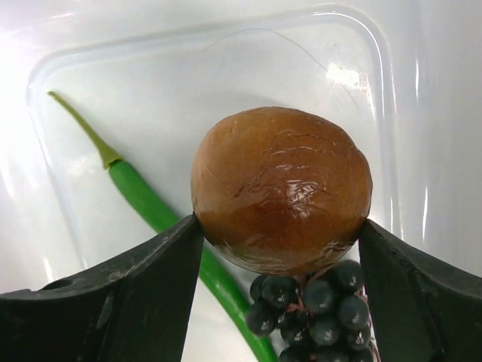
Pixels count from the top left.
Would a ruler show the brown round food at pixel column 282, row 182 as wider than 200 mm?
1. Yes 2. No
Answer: 2
